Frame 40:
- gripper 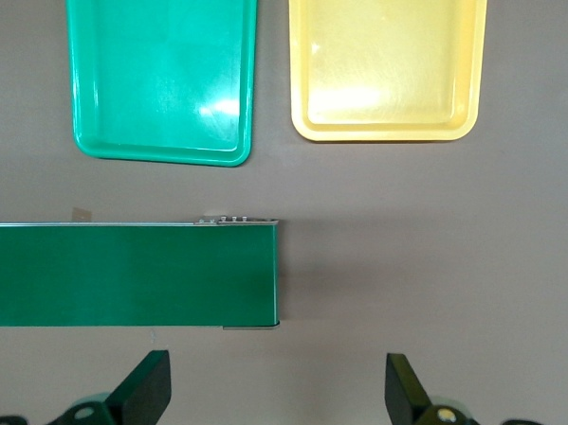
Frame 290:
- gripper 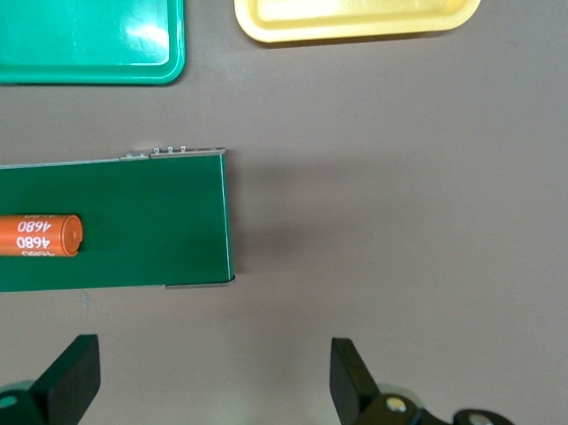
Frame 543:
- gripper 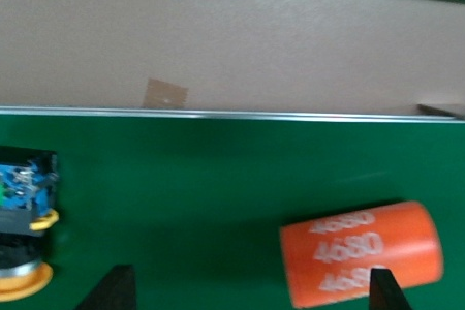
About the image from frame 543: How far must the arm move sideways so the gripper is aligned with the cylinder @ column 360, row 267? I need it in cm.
right by 5
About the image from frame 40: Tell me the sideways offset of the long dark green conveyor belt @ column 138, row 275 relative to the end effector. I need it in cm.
left by 22
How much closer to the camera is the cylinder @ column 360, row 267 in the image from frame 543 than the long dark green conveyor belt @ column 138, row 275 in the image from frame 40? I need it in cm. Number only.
30
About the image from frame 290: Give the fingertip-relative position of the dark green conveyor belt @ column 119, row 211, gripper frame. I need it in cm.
left by 13, up by 2, forward by 28
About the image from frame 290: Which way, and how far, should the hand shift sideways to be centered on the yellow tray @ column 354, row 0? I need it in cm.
right by 14
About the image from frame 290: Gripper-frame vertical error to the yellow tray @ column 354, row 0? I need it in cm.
up by 26
